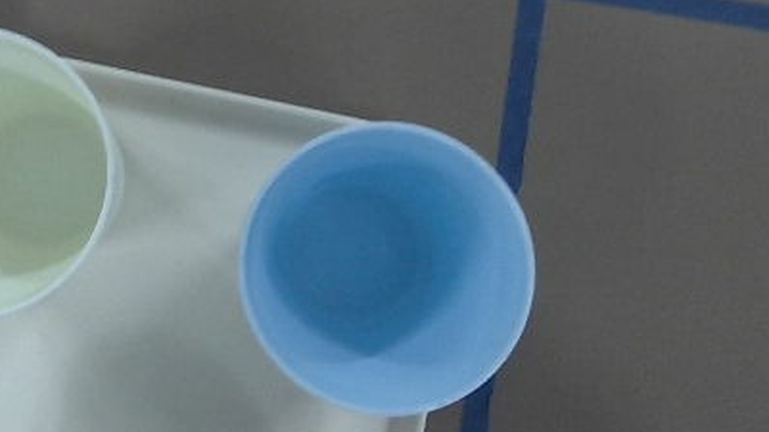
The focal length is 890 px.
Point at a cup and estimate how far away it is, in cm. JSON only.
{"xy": [386, 256], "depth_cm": 30.9}
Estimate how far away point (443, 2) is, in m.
0.321
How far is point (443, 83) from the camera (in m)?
0.319
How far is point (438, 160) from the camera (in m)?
0.247
